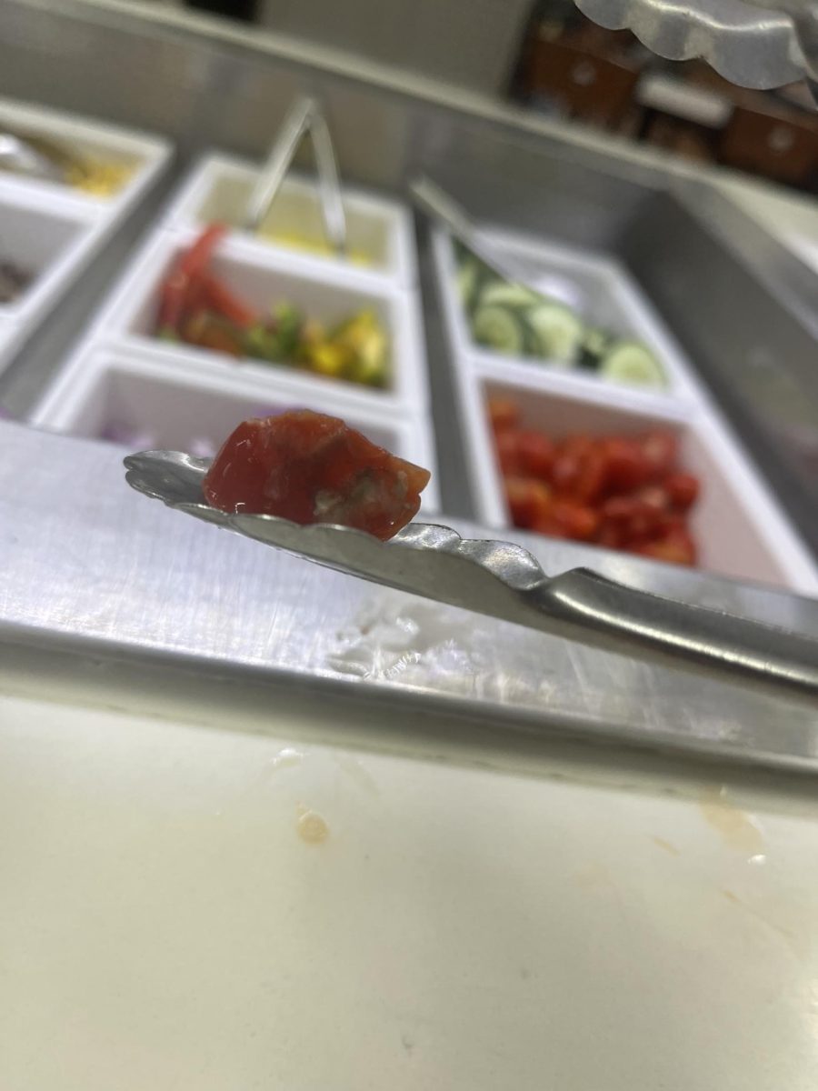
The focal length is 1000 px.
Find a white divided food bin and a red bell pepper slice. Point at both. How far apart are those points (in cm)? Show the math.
White divided food bin: pixel (201, 407), depth: about 45.9 cm
Red bell pepper slice: pixel (185, 279), depth: about 51.9 cm
Gap across the image: about 7.7 cm
Depth gap = 51.9 - 45.9 = 6.0 cm
Straight-line distance = sqrt(gap across the image^2 + depth gap^2) = sqrt(7.7^2 + 6.0^2) = 9.8 cm
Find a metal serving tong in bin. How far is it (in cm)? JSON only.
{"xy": [283, 163], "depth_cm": 59.3}
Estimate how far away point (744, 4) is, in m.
0.26
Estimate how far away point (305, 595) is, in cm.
29.8
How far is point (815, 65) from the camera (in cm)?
26.1
